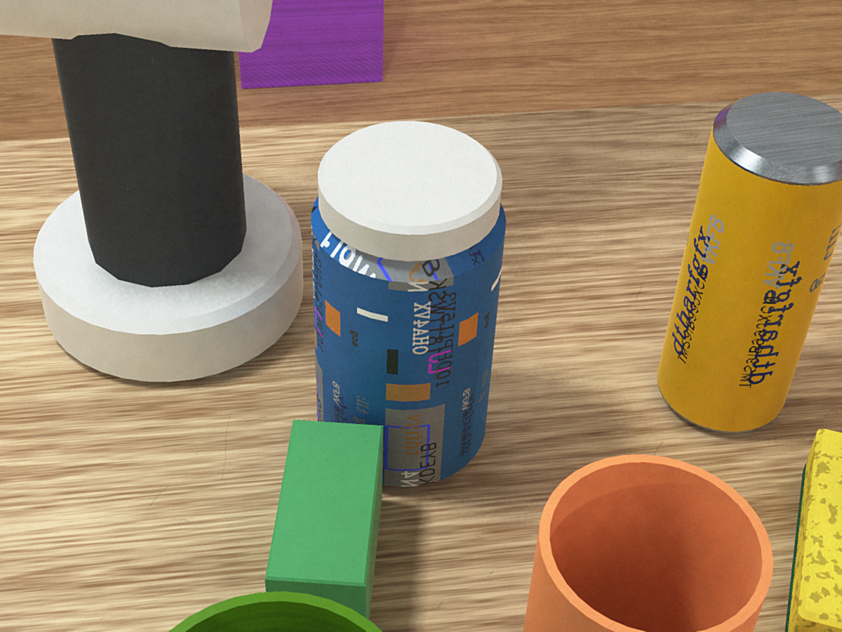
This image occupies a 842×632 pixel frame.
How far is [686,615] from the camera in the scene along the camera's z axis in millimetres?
431

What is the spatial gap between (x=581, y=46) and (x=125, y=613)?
1738 mm

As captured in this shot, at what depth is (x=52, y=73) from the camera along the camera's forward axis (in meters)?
1.97

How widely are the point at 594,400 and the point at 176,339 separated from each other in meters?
0.17

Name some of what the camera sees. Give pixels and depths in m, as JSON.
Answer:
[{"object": "jar", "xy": [408, 292], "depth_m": 0.433}, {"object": "box", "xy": [329, 513], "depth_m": 0.444}]

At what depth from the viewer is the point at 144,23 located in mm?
444

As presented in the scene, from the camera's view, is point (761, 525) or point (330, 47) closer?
point (761, 525)

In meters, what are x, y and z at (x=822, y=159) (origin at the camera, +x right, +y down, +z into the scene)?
(0.136, -0.053, 0.447)

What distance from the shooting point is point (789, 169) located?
1.456ft

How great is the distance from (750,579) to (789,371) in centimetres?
15.3

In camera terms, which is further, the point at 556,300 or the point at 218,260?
the point at 556,300

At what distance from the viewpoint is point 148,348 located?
1.727ft

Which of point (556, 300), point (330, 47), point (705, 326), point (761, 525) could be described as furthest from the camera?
point (330, 47)

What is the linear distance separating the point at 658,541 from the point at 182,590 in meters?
0.17

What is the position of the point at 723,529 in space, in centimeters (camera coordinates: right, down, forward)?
(9.1, 6.4, 39.5)

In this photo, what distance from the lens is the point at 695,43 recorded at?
82.62 inches

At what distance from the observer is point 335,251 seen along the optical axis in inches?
17.22

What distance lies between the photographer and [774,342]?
1.626 ft
